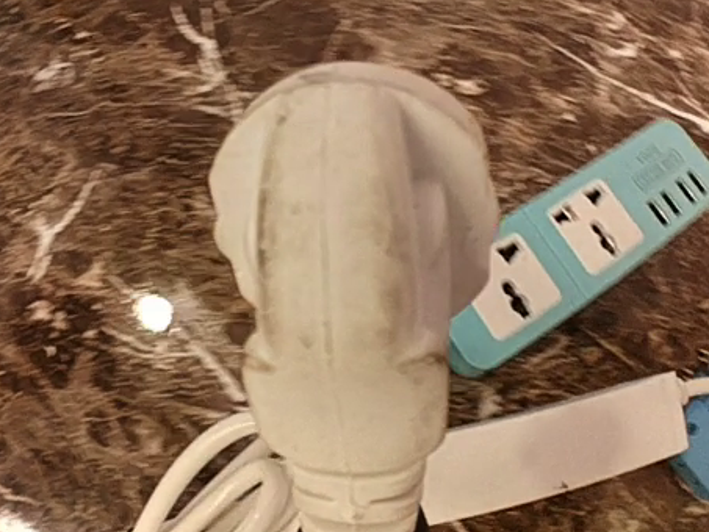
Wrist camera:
<question>What's the camera depth reading for the spot at (539, 449)?
Options: 3cm | 18cm | 5cm | 10cm</question>
<answer>18cm</answer>
<question>Depth to the spot at (233, 343), please.
Options: 24cm | 14cm</question>
<answer>24cm</answer>
<question>Could you estimate how far the spot at (27, 202) is from the camera?
Options: 19cm | 13cm | 27cm</question>
<answer>27cm</answer>
<question>Depth to the spot at (672, 335), please.
Options: 23cm | 15cm | 52cm | 34cm</question>
<answer>23cm</answer>
<question>Estimate the camera's range to the spot at (689, 47).
Options: 46cm | 28cm | 17cm</question>
<answer>28cm</answer>
<question>Please report the distance between the lens and the spot at (219, 388).
Options: 46cm | 23cm</question>
<answer>23cm</answer>
<question>what depth is the spot at (475, 47) at
Options: 16cm | 49cm | 28cm</question>
<answer>28cm</answer>
<question>So how far is the spot at (475, 47) from the spot at (672, 335)?
Options: 29cm | 46cm | 12cm | 19cm</question>
<answer>19cm</answer>
